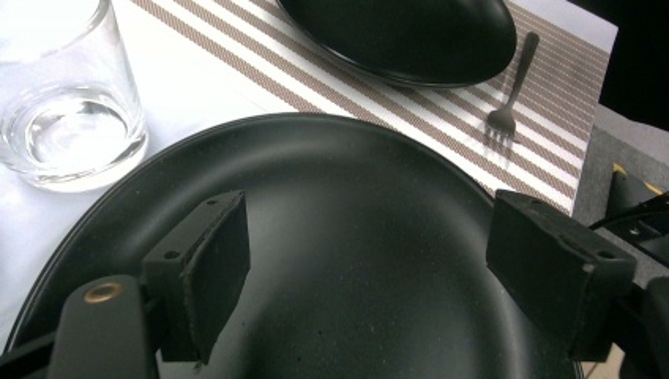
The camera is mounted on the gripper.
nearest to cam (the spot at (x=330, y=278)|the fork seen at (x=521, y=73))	The spot at (x=330, y=278).
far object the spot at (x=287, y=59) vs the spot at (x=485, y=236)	The spot at (x=287, y=59).
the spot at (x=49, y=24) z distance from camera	154 mm.
